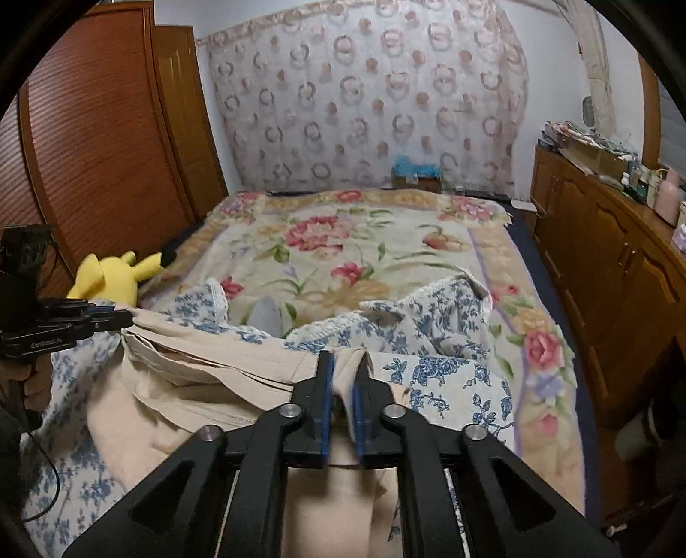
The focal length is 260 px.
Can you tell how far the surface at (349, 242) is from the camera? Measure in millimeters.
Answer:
Roughly 997 millimeters
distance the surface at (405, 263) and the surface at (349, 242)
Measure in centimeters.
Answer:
Roughly 23.8 centimeters
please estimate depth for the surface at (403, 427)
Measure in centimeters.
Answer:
Roughly 7.4 centimeters
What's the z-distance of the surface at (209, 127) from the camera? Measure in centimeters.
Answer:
Roughly 161.7 centimeters
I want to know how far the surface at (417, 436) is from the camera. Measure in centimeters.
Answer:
Roughly 7.0 centimeters
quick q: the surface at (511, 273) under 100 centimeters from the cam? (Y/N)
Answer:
Y
